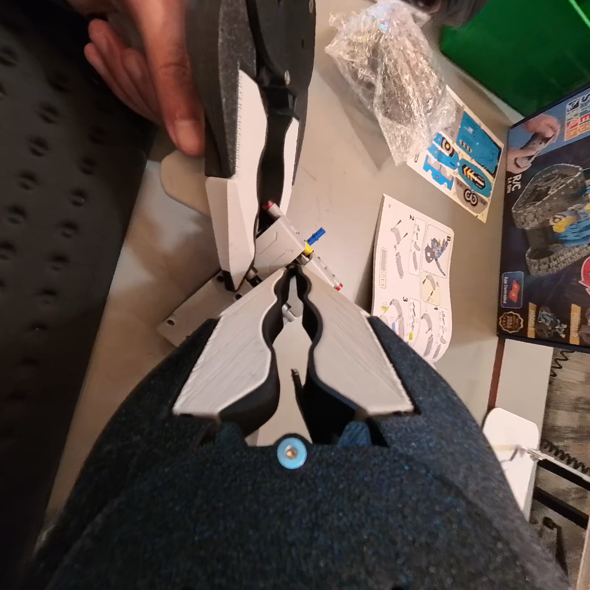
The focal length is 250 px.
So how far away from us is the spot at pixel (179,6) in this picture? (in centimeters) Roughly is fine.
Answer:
10
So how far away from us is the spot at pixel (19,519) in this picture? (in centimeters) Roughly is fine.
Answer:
15
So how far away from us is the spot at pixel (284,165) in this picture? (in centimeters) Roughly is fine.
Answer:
16
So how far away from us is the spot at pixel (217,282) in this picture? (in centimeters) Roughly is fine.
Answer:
16
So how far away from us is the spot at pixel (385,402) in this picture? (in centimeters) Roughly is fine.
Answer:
7
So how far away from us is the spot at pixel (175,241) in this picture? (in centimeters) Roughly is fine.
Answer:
20
